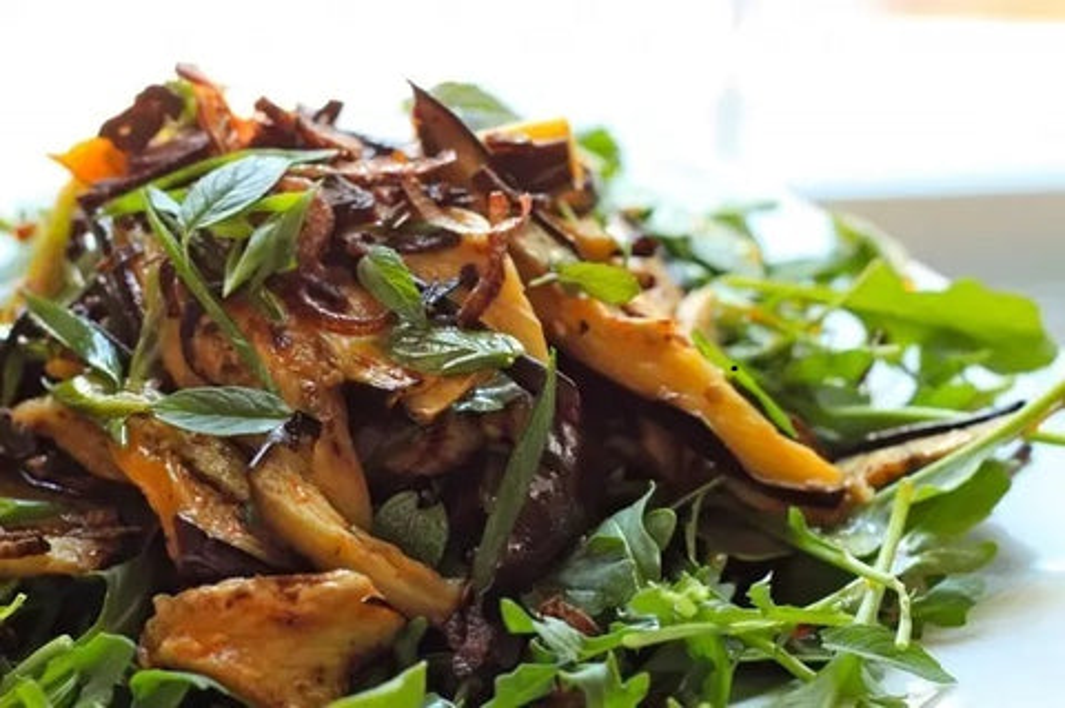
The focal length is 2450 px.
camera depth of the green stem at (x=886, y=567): 0.420 m
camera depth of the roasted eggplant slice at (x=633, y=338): 0.436 m
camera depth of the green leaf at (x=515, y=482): 0.404 m
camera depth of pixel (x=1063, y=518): 0.456 m
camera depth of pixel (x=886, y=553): 0.423 m
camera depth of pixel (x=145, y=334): 0.429 m
